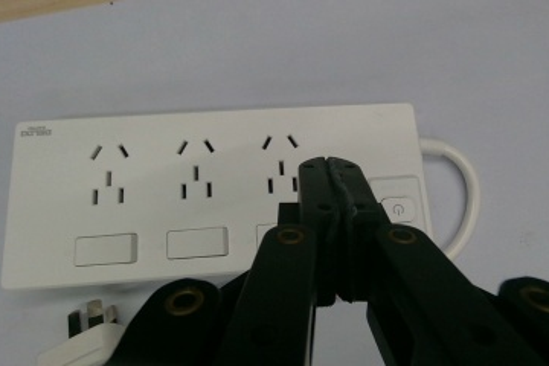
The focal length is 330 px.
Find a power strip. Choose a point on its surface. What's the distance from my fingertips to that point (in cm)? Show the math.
Where the fingertips would meet: pixel (331, 205), depth ≈ 11.4 cm
Power strip: pixel (147, 194), depth ≈ 16.6 cm
Ahead = object depth - fingertip depth = 16.6 - 11.4 = 5.2 cm
Right of the fingertips ≈ -8.8 cm
Down from the fingertips ≈ -0.2 cm
Total distance = √(ahead² + right² + down²) = √(5.2² + (-8.8)² + (-0.2)²) = 10.2 cm
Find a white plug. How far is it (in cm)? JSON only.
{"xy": [86, 349], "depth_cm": 14.2}
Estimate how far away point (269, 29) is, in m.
0.214
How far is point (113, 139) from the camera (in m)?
0.171
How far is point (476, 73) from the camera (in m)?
0.218
